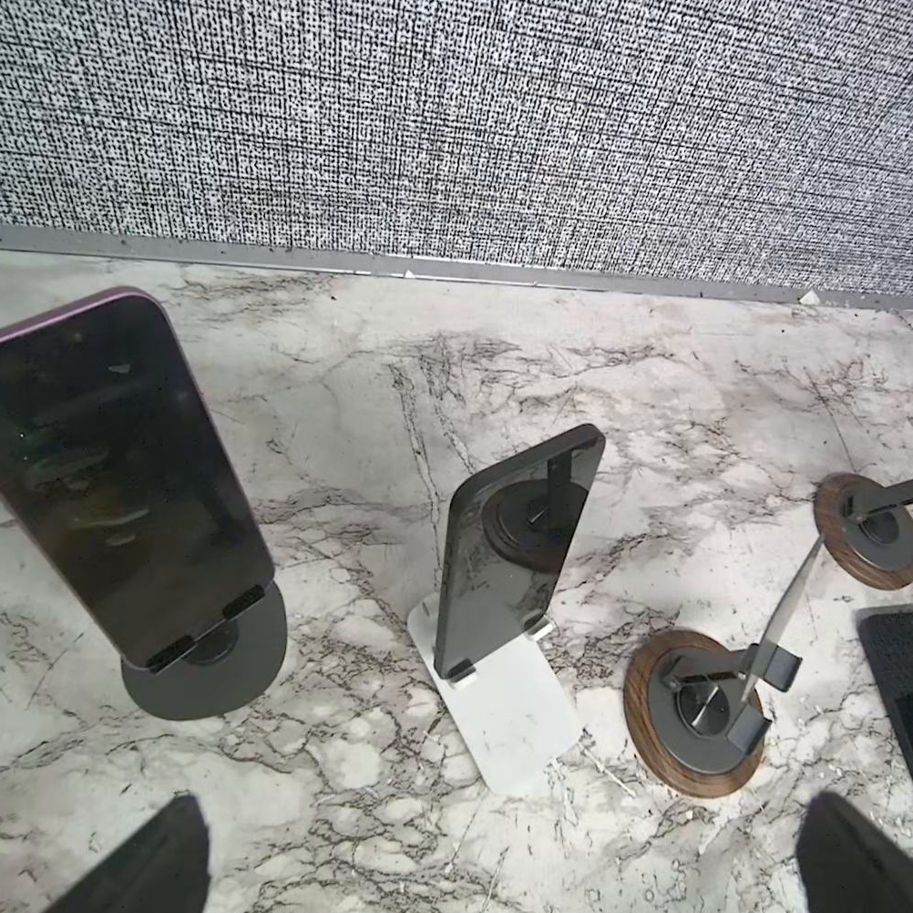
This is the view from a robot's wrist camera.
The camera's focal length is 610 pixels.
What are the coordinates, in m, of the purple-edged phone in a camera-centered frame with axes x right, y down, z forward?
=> (-0.146, 0.000, 0.223)
